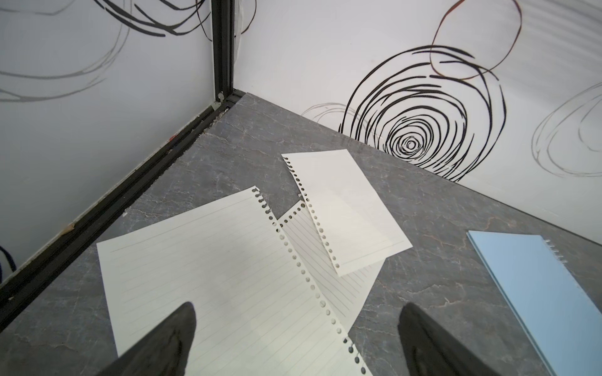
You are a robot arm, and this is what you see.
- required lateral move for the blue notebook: Right
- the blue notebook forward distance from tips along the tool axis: 15.5 centimetres
